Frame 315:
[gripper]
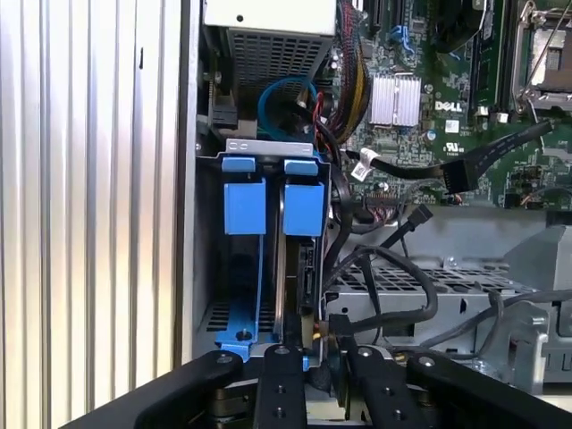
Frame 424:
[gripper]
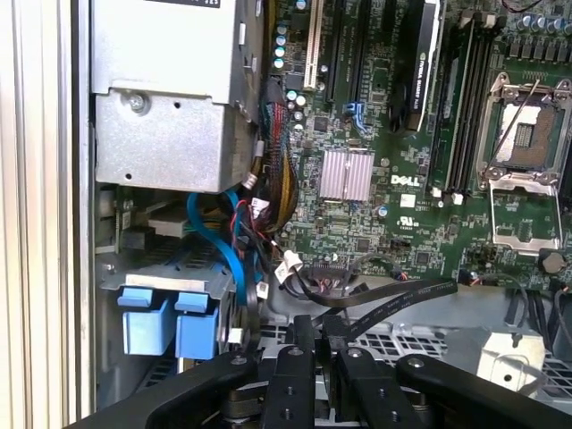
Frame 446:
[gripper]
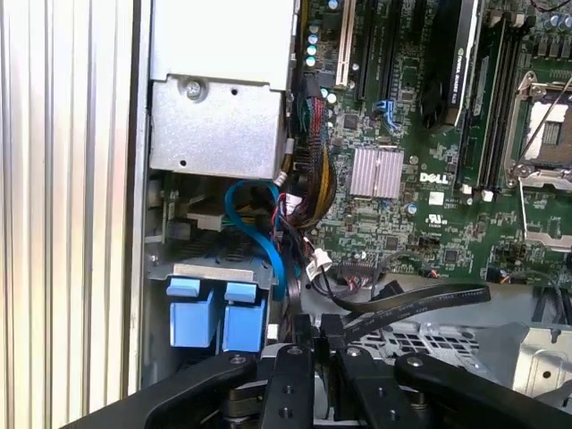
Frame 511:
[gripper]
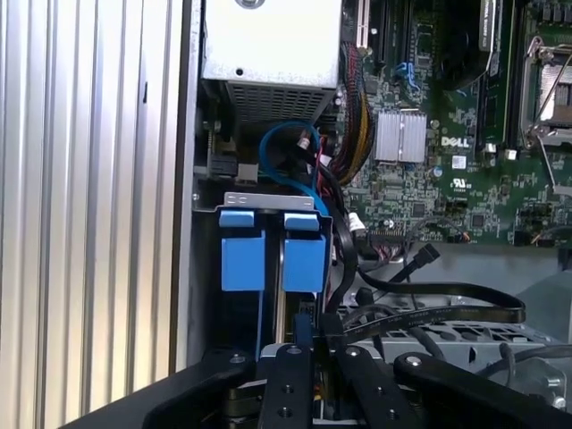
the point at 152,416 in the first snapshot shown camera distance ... 8.5 cm.
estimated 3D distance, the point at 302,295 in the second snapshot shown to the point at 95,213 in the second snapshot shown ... 20.6 cm.
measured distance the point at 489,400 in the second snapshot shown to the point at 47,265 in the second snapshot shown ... 19.2 cm.
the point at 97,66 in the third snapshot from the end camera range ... 16.4 cm.
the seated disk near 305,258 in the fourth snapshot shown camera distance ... 17.5 cm.
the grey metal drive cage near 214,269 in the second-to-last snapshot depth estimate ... 19.2 cm.
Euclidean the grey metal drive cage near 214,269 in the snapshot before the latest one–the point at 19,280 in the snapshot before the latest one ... 28.1 cm.
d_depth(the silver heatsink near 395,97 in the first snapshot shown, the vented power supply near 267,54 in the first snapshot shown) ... 11.9 cm.
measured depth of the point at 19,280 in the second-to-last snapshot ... 35.1 cm.
